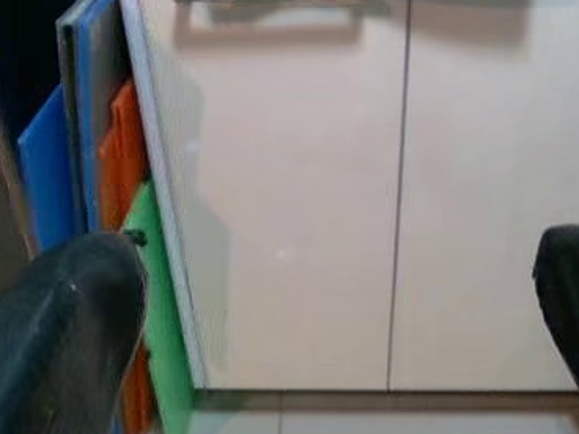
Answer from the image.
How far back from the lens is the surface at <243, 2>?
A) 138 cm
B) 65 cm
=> B
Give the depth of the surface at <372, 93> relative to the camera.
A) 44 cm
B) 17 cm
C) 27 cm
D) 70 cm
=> D
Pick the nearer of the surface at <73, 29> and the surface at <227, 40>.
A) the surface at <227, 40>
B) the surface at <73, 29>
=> B
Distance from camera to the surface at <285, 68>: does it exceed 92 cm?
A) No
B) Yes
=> A
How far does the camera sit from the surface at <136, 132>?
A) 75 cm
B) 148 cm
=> A
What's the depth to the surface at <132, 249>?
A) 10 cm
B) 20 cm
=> A
